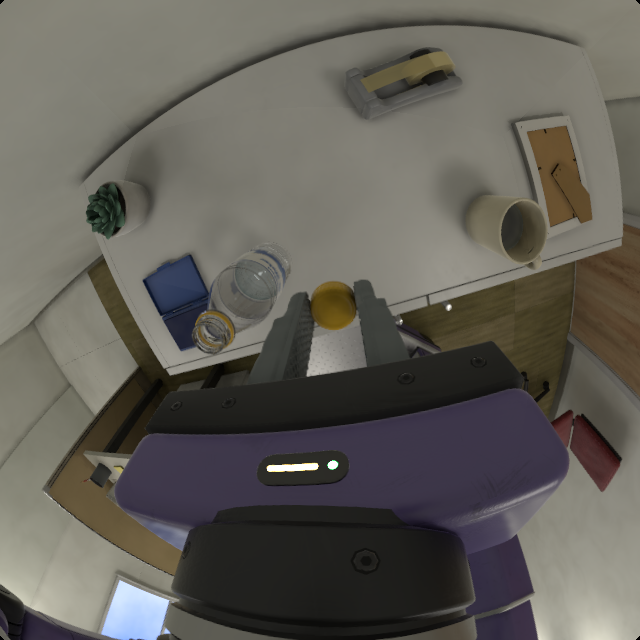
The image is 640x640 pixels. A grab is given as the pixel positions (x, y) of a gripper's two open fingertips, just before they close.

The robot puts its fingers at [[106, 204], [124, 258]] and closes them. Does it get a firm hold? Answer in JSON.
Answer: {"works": false, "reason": "finger_hits_object"}

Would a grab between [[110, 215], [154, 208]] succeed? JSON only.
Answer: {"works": false, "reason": "finger_hits_object"}

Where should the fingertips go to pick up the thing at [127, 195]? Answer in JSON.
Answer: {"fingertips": [[102, 181], [117, 240]]}

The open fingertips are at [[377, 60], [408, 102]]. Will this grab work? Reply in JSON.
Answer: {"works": true}

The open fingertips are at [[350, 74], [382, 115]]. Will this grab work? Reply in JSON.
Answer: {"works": false, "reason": "off_balance"}

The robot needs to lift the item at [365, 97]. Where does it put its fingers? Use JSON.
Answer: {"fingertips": [[383, 53], [394, 115]]}

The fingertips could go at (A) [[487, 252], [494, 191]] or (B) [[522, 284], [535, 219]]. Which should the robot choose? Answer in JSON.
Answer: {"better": "A", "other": "finger_hits_object"}

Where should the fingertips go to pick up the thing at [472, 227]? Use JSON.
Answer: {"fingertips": [[485, 252], [496, 191]]}

